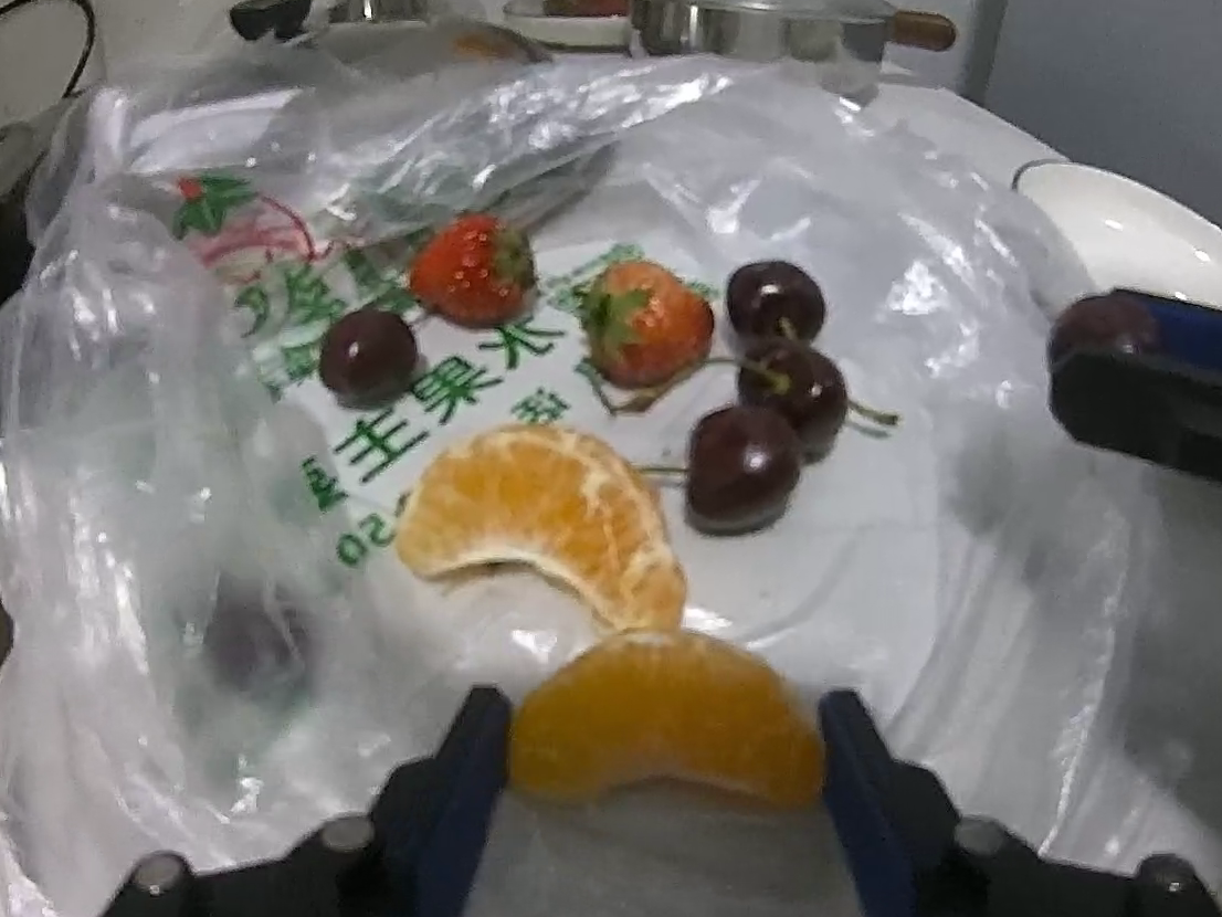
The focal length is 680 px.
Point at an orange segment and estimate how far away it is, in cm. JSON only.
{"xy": [669, 733], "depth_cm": 11.1}
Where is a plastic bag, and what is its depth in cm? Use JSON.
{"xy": [940, 287], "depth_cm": 17.5}
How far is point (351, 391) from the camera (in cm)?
16.6
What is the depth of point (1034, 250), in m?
0.165
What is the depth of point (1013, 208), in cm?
16.8
